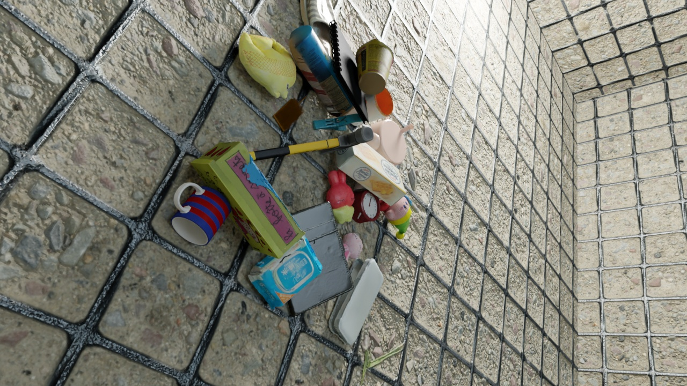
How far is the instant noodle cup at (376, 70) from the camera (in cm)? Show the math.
Edge pixels: (374, 39), (374, 94)
Actual size: about 14.0 cm
Apparent size = 94 - 39 = 55 px
Focal length: about 490 px
Distance = focal length * actual size / apparent size = 490 * 14.0 / 55 = 124.7 cm
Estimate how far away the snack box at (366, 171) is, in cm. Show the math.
Edge pixels: (337, 150), (401, 197)
Actual size: about 20.5 cm
Apparent size = sqrt((401 - 337)^2 + (197 - 150)^2) = 79 px
Distance = focal length * actual size / apparent size = 490 * 20.5 / 79 = 127.2 cm
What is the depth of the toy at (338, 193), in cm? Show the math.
Edge pixels: (329, 172), (350, 221)
Actual size: about 13.1 cm
Apparent size = sqrt((350 - 329)^2 + (221 - 172)^2) = 53 px
Distance = focal length * actual size / apparent size = 490 * 13.1 / 53 = 121.1 cm
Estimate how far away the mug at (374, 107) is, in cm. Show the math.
Edge pixels: (347, 114), (392, 98)
Actual size: about 12.7 cm
Apparent size = sqrt((392 - 347)^2 + (114 - 98)^2) = 48 px
Distance = focal length * actual size / apparent size = 490 * 12.7 / 48 = 129.6 cm
